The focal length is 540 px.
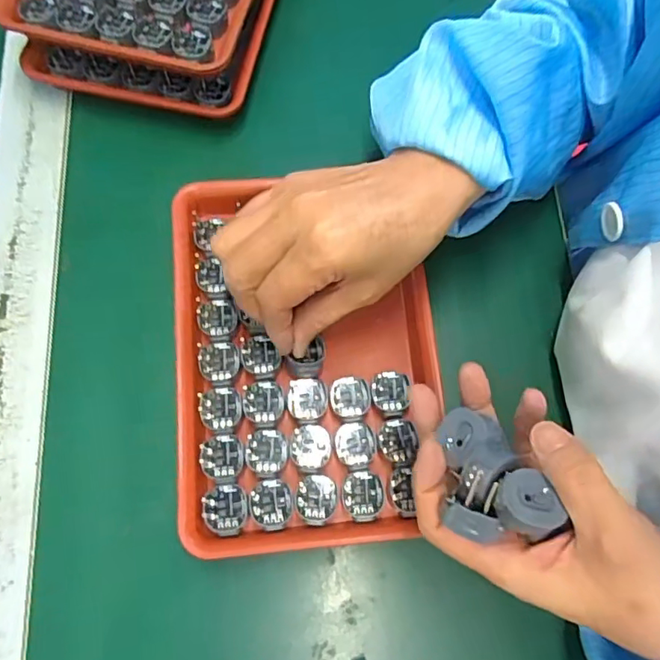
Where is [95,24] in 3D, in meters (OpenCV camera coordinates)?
(-0.156, -0.200, 0.396)

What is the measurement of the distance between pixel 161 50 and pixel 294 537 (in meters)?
0.327

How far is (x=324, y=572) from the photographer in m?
0.302

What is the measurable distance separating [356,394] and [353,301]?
61 mm

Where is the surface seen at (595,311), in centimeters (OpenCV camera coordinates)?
(14.2, -0.8, 28.8)

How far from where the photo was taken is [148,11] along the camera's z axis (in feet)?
1.311

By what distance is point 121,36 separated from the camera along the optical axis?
395mm

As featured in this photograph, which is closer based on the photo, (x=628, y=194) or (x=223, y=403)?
(x=628, y=194)

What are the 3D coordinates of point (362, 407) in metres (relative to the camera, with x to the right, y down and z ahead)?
(0.020, 0.050, 0.328)

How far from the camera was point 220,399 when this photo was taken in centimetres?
32.8

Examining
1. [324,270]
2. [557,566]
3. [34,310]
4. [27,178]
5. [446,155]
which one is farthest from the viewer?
[27,178]

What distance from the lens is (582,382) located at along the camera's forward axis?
30.5 centimetres

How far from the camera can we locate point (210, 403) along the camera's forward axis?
1.074ft

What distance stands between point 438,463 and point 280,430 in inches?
4.24

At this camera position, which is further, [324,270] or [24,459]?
[24,459]

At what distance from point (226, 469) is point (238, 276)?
0.363 ft

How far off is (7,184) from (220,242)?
0.199 metres

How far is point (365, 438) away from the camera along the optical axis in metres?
0.321

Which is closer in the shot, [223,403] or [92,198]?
[223,403]

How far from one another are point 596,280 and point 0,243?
1.235ft

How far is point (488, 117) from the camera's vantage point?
0.314 meters

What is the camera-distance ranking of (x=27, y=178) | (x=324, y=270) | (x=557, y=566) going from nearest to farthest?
(x=557, y=566) < (x=324, y=270) < (x=27, y=178)

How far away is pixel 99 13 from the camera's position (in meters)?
0.400
